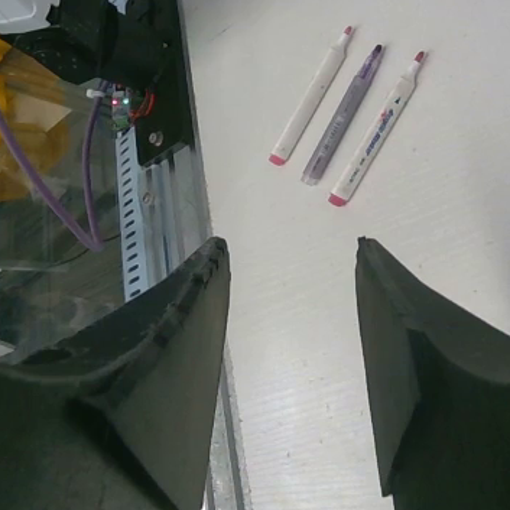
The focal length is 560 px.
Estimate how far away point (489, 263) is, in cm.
30.5
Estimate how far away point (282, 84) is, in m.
0.432
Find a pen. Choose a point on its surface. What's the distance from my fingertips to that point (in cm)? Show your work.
Where the fingertips would meet: pixel (292, 249), depth ~ 14.9 cm
Pen: pixel (330, 142), depth ~ 38.2 cm
Forward = object depth - fingertip depth = 38.2 - 14.9 = 23.3 cm
Right of the fingertips ~ 2.3 cm
Down from the fingertips ~ -4.5 cm
Total distance = sqrt(forward**2 + right**2 + down**2) = sqrt(23.3**2 + 2.3**2 + (-4.5)**2) = 23.8 cm
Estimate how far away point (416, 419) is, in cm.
7.4
